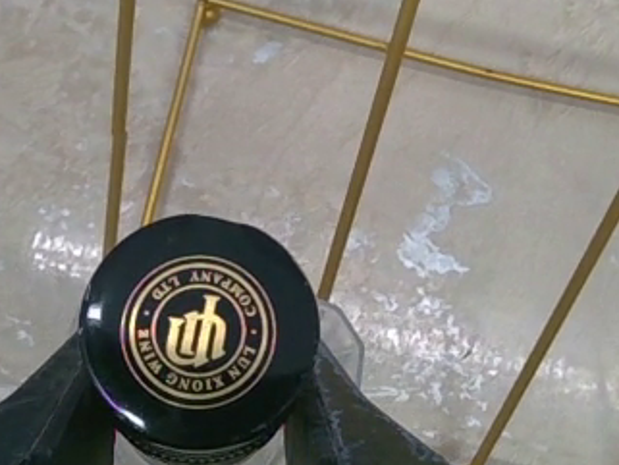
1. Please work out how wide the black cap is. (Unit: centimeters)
2.8
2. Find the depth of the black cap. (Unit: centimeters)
9.8
